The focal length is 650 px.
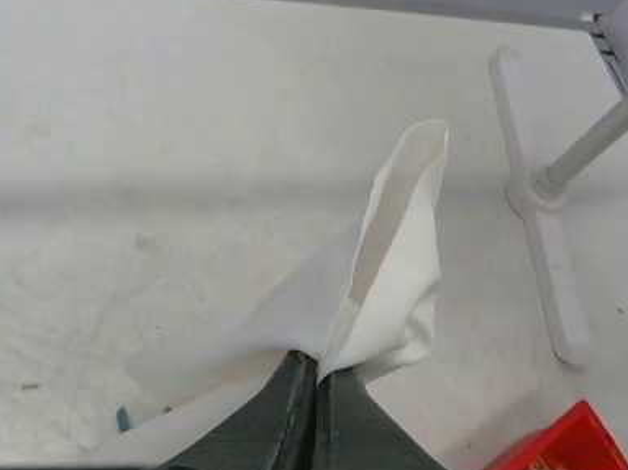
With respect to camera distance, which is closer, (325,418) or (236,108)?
(325,418)

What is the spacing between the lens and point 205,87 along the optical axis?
579mm

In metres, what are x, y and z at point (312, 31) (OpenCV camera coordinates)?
(-0.001, -0.202, 0.661)

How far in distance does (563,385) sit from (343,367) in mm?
509

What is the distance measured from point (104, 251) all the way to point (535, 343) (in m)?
0.378

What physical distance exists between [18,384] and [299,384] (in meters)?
0.362

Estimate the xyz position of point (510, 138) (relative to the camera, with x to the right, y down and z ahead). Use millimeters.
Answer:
(210, -103, 685)

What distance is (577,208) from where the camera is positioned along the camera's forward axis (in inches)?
26.83

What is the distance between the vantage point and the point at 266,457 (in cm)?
7.9

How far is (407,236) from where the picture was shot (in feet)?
0.445

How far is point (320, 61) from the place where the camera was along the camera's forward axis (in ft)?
2.115

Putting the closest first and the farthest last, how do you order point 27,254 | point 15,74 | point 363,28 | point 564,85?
point 27,254 → point 15,74 → point 363,28 → point 564,85

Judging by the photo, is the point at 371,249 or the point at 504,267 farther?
the point at 504,267

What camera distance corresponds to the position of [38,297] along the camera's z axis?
1.458 ft

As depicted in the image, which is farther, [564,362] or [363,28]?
[363,28]

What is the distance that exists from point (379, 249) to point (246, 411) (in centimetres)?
5.4

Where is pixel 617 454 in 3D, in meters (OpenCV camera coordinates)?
(0.225, 0.162, 0.453)

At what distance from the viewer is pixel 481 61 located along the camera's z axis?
0.738m

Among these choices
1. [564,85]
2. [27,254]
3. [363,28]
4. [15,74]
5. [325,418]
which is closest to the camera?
[325,418]

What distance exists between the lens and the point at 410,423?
19.48 inches

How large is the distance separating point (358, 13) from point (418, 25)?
0.075 m

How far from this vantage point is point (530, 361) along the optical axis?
0.565 metres

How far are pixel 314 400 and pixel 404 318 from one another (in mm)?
30
